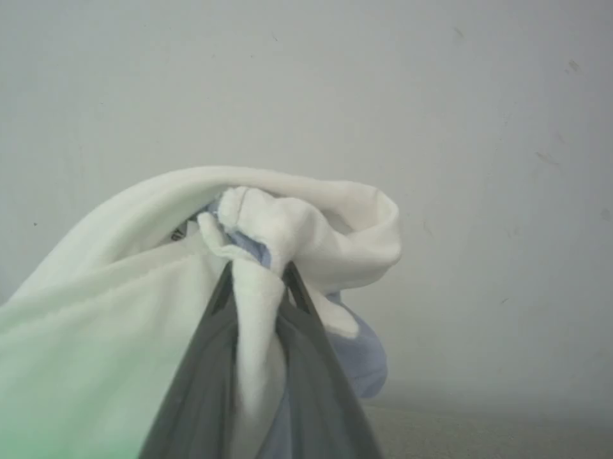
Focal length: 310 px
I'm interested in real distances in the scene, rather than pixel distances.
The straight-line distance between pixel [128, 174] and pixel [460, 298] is 20.2 in.
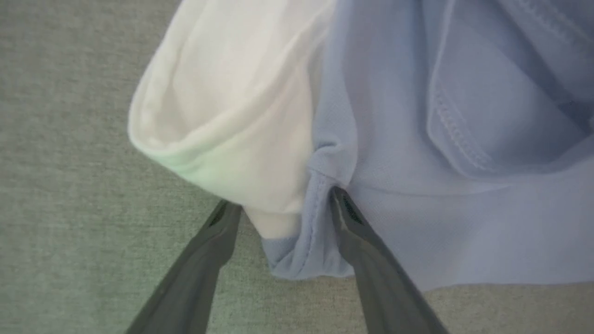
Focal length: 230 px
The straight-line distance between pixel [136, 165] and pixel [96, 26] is 2.3 in.
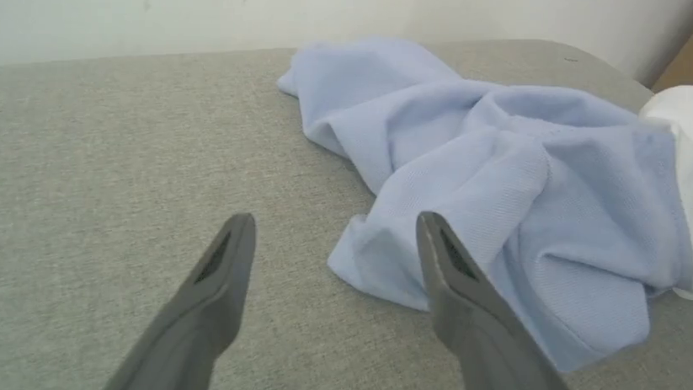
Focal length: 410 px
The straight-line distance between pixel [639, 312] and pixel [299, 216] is 6.1 in.
